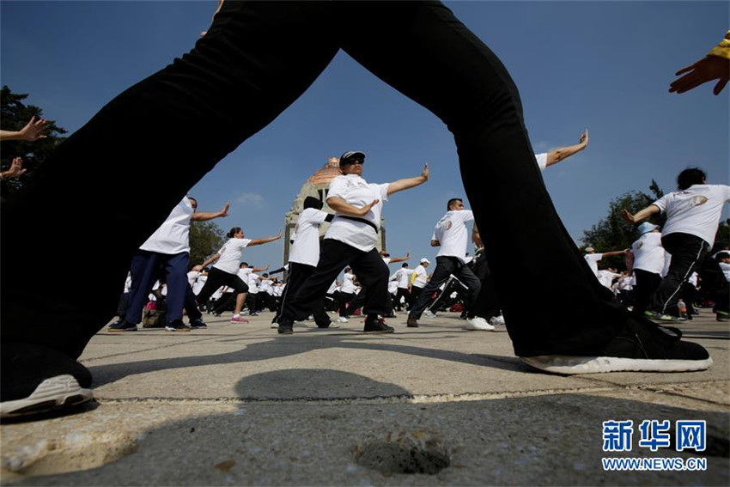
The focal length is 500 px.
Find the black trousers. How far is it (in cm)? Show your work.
Pixel: (331, 270)
Endpoints: (282, 307), (387, 266)
Span in the image = sqrt((387 - 282)^2 + (307 - 266)^2) = 113 px
True span: about 93.3 cm
Distance from the camera = focal length * true span / span in the image = 500 * 93.3 / 113 = 412.8 cm
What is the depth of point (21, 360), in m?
1.393
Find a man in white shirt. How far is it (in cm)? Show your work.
Pixel: (173, 267)
Endpoints: (132, 331), (192, 198)
Span in the image = sqrt((192 - 132)^2 + (331 - 198)^2) = 146 px
True span: about 136.2 cm
Distance from the camera = focal length * true span / span in the image = 500 * 136.2 / 146 = 466.4 cm
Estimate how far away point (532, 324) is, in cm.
179.0
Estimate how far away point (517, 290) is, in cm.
179.3
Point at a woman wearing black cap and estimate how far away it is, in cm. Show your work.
Pixel: (352, 244)
Endpoints: (288, 333), (364, 155)
Span in the image = sqrt((364 - 288)^2 + (333 - 155)^2) = 194 px
True span: about 162.6 cm
Distance from the camera = focal length * true span / span in the image = 500 * 162.6 / 194 = 419.1 cm
